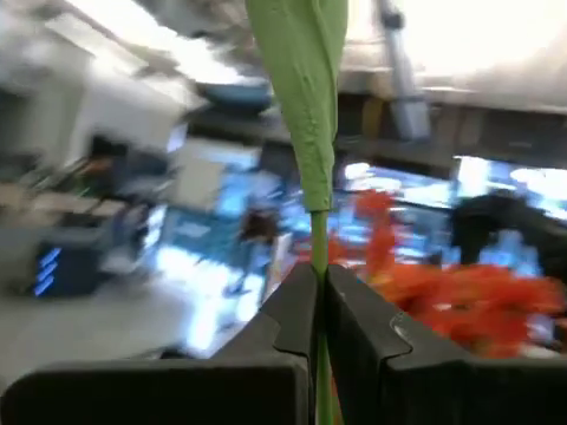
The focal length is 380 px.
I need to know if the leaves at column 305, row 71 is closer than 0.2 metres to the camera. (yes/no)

yes

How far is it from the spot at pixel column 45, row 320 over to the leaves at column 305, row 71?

roughly 3.36 metres

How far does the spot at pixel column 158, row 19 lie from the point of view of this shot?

roughly 3.41 metres

